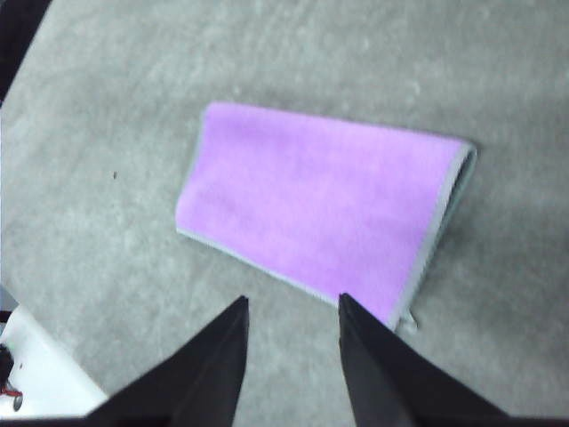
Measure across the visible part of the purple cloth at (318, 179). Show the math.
Physical span ≈ 11.8 cm
Endpoints: (280, 276), (342, 121)
Span in the image = sqrt((342 - 280)^2 + (276 - 121)^2) = 167 px
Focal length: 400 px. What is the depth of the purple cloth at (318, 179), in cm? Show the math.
Depth = focal length * physical span / span in the image = 400 * 11.8 / 167 = 28.3 cm
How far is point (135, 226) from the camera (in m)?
0.405
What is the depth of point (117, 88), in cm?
51.0
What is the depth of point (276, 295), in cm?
29.0
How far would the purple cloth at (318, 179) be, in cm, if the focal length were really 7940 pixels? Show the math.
Depth = focal length * physical span / span in the image = 7940 * 11.8 / 167 = 561.0 cm
